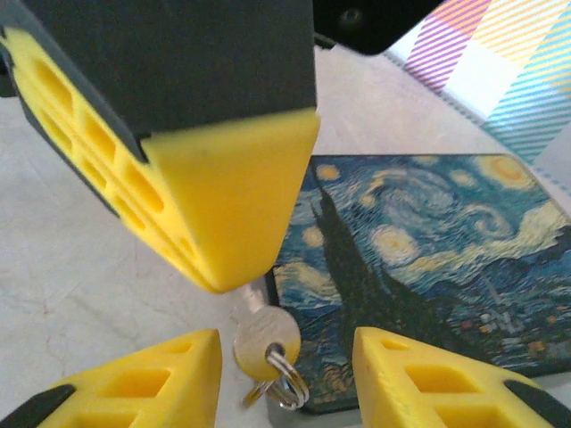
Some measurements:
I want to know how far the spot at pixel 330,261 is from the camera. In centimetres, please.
Roughly 21.4 centimetres from the viewpoint.

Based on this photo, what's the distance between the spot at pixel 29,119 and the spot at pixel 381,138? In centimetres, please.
About 41.8 centimetres, straight-line.

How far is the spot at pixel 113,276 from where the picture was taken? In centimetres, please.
I'd estimate 28.1 centimetres.

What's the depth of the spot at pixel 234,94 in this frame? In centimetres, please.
It's roughly 6.0 centimetres from the lens.

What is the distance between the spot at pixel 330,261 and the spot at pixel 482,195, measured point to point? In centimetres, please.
I get 14.5 centimetres.

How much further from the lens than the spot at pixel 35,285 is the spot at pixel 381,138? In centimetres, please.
Close to 18.1 centimetres.

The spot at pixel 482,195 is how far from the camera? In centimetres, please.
That's 27.1 centimetres.

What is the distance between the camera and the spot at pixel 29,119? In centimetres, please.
8.3 centimetres from the camera.

